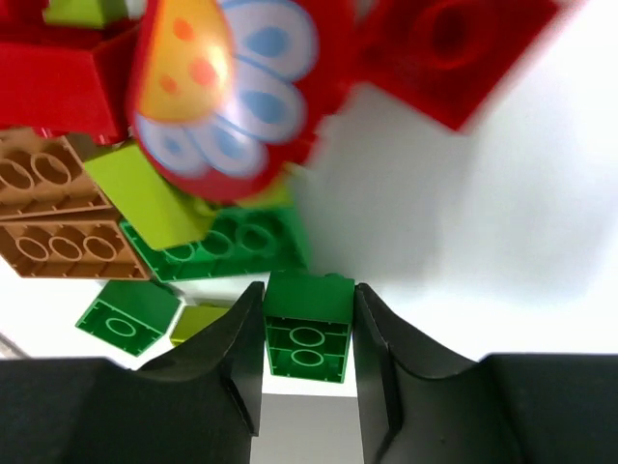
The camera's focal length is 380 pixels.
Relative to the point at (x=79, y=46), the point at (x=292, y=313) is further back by 54 millimeters.
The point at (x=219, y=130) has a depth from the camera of 85 millimeters.
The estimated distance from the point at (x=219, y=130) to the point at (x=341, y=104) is 28 millimeters.
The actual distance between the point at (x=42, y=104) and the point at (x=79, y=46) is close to 18 millimeters.
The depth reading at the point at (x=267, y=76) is 76 millimeters.
